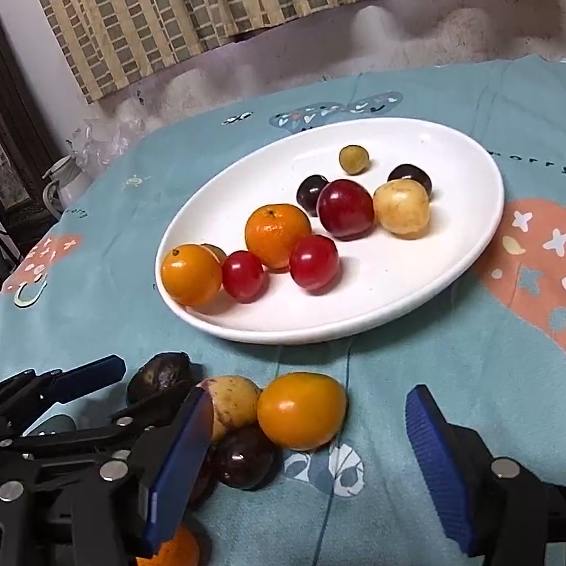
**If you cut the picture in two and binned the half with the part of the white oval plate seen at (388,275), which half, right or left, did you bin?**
Right.

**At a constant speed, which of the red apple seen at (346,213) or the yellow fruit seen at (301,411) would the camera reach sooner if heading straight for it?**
The yellow fruit.

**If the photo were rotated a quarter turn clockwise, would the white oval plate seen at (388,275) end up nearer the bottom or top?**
Bottom.

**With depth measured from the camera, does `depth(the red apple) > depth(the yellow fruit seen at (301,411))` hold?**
Yes.

